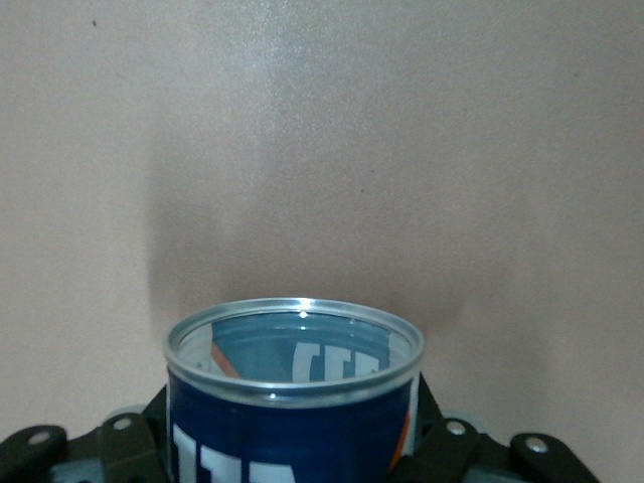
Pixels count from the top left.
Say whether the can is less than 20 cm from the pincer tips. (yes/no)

Yes.

